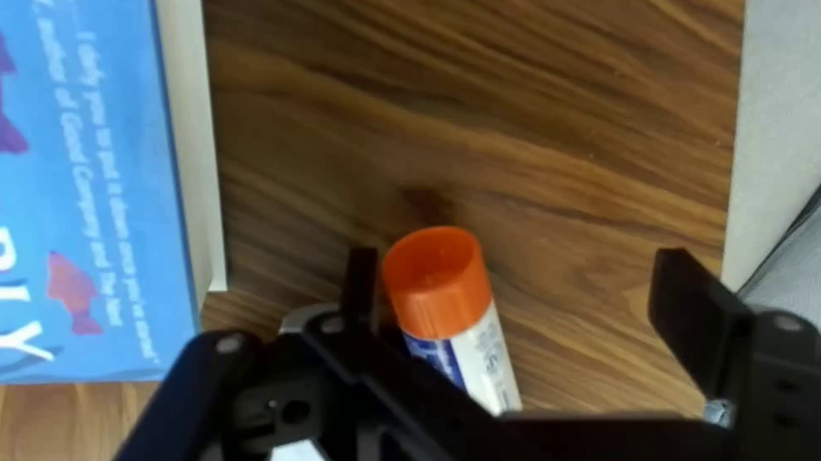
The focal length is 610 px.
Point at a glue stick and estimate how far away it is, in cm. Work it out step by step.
Location: (451, 320)
Edge pixels: (404, 337), (496, 312)
Size in the image = sqrt((496 - 404)**2 + (337 - 312)**2) = 95 px
Actual size ~ 2.3 cm
Depth = focal length * actual size / size in the image = 610 * 2.3 / 95 = 14.8 cm
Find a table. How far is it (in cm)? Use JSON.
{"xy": [533, 76], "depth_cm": 14.2}
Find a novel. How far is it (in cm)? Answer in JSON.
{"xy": [30, 161], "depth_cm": 10.7}
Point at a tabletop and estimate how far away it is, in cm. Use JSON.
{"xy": [548, 119], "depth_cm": 14.9}
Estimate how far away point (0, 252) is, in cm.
11.5
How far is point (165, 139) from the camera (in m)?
0.110
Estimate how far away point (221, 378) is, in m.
0.102
